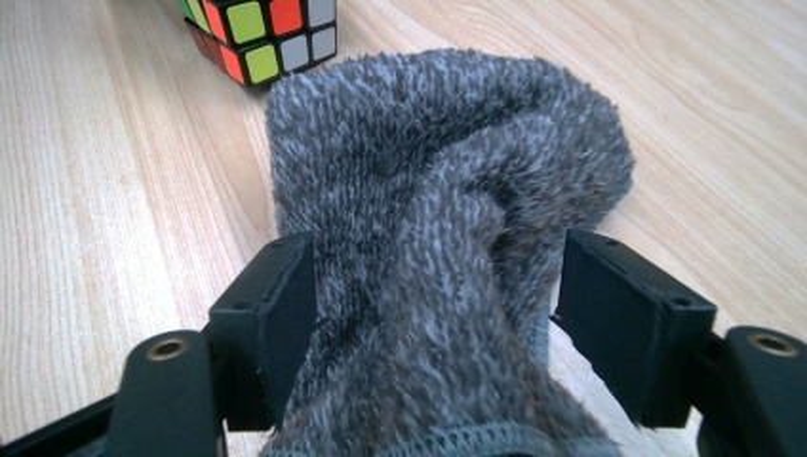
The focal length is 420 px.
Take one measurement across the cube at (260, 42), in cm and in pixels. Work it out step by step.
Real size ≈ 6.7 cm
Opposite edges: (195, 42), (335, 42)
Size in the image = 335 − 195 = 140 px
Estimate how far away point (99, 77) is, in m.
0.207
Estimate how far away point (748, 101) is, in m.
0.211
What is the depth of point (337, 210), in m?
0.125
